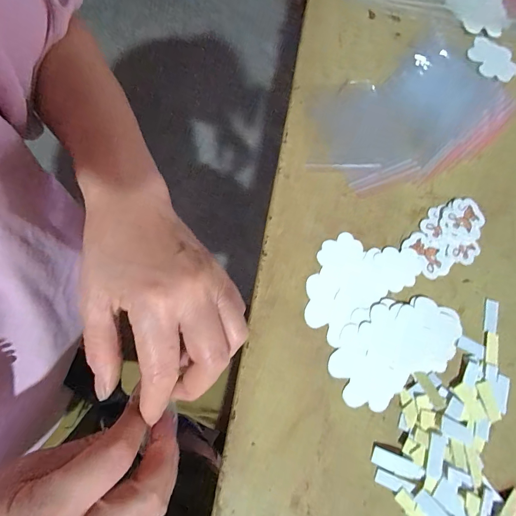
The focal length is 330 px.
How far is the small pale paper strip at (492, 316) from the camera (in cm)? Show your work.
Endpoints: (492, 299), (489, 332)
True size ≈ 2.8 cm
Size in pixels = √((492 - 489)² + (332 - 299)²) = 33 px
Depth = focal length · true size / size in pixels = 330 · 2.8 / 33 = 28.0 cm
